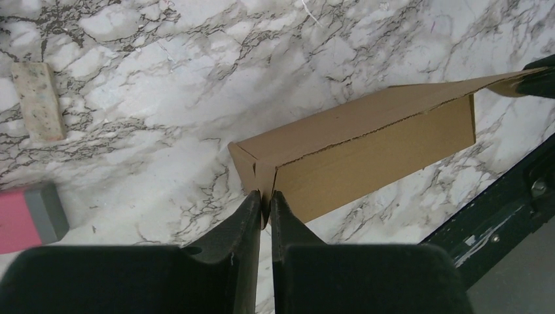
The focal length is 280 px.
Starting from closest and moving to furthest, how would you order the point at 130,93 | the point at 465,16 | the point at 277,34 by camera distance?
the point at 130,93, the point at 277,34, the point at 465,16

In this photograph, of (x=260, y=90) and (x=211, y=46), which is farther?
(x=260, y=90)

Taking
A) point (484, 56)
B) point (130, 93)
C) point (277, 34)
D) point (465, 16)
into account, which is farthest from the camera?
point (484, 56)

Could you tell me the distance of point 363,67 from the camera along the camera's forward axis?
283mm

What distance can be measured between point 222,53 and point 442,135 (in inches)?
7.30

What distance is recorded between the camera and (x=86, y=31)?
0.204 metres

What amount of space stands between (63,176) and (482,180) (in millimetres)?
467

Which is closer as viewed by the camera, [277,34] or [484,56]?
[277,34]

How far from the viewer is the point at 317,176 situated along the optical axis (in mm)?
178

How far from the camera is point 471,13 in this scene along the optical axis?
1.030 feet

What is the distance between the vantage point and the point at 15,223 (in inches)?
7.70

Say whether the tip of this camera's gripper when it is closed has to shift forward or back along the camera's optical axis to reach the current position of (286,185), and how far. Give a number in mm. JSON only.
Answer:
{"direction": "forward", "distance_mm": 23}

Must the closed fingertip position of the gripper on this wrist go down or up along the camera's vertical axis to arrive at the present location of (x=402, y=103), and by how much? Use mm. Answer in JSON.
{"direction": "up", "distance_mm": 60}

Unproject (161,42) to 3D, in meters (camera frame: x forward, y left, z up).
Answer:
(0.221, 0.093, 0.092)

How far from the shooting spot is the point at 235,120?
252 millimetres

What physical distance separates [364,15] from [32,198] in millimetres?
314

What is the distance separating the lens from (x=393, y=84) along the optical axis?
0.981ft

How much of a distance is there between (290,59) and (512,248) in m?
0.444

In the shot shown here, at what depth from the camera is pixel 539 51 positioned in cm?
36.1

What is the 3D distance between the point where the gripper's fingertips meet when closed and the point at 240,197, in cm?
12.5

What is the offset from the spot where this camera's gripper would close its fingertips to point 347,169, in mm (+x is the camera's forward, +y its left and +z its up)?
(36, -51, 13)

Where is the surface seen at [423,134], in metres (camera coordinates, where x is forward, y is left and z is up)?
(0.202, -0.103, 0.019)

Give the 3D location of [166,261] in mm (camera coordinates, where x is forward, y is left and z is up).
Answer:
(33, 13, -12)

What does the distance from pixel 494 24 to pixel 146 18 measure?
37.3 centimetres

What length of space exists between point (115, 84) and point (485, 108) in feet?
1.339

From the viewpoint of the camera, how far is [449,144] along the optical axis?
214 mm
